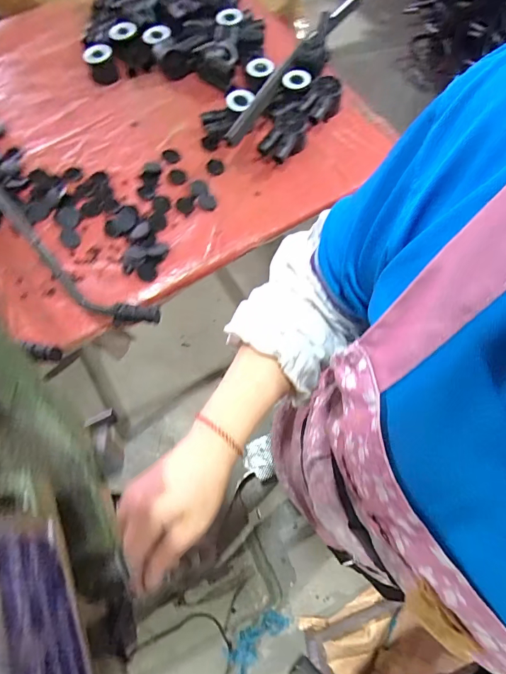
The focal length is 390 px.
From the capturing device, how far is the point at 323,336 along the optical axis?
1.201ft

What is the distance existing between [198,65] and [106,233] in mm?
437

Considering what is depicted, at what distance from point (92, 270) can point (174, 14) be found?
2.056 feet

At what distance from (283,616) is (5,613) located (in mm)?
1278

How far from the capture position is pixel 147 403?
4.764 feet

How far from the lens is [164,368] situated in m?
1.499

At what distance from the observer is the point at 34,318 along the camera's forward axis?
2.069 ft

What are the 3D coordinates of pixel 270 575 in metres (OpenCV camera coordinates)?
(0.056, 0.720, 1.158)

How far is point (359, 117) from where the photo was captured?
30.91 inches

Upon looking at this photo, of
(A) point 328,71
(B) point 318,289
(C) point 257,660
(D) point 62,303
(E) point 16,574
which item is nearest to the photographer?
(E) point 16,574

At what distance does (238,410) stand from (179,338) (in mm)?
1209

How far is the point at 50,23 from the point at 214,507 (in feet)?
3.708

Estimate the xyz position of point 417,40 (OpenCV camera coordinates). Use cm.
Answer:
(85.5, -152.7, 204.1)

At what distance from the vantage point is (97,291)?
2.182 ft

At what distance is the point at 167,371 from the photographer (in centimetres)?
150.2

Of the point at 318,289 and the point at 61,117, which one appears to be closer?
the point at 318,289

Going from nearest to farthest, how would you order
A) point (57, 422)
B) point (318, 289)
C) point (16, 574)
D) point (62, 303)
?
point (16, 574)
point (57, 422)
point (318, 289)
point (62, 303)

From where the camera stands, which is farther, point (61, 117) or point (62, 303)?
point (61, 117)

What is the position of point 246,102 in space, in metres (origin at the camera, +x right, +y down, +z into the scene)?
(-0.008, -0.437, 0.756)

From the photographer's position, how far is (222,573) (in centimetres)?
111.2

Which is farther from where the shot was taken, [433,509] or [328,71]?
[328,71]

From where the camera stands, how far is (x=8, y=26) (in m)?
0.997

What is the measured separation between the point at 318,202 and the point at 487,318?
0.590 metres
